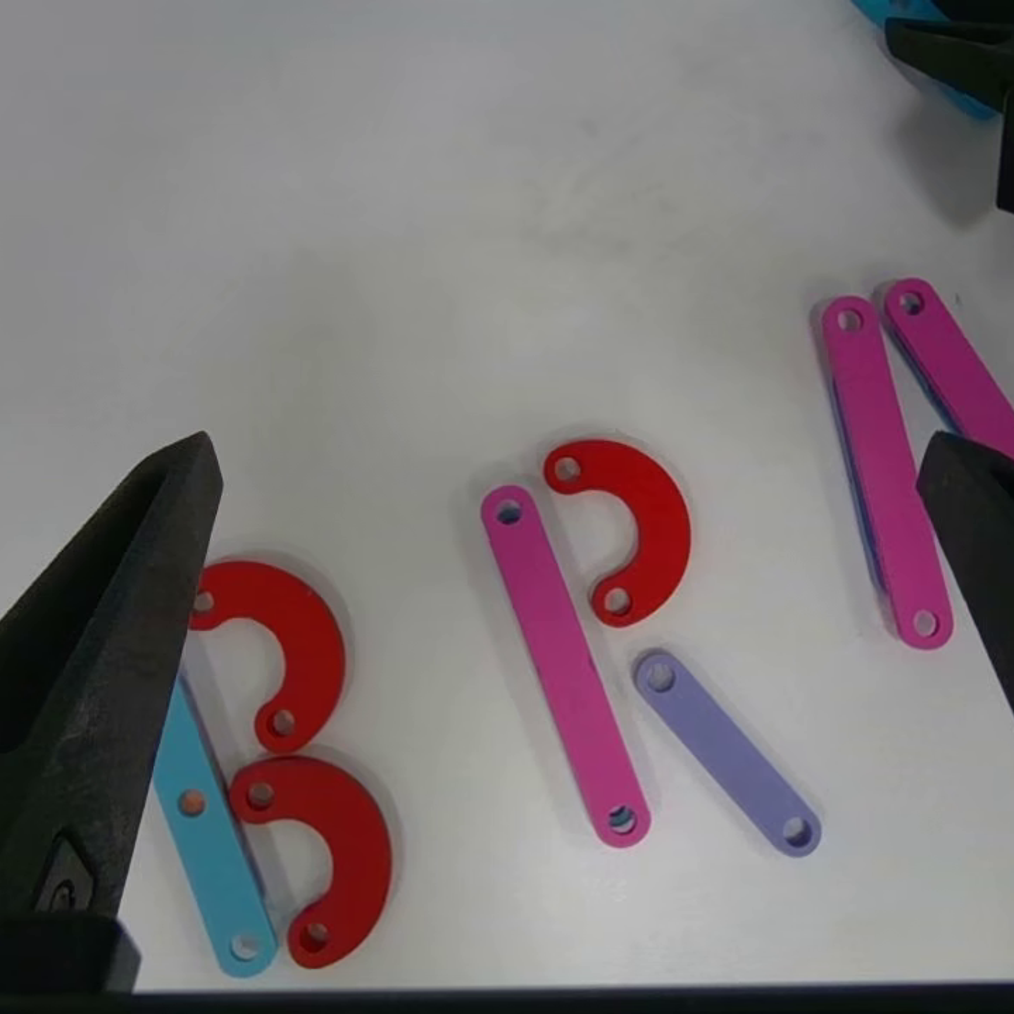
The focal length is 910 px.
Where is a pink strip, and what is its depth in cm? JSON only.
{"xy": [599, 758], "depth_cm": 31.1}
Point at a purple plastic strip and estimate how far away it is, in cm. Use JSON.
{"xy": [755, 786], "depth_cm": 31.8}
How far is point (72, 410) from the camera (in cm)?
33.2
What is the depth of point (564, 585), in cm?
31.9
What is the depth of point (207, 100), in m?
0.349
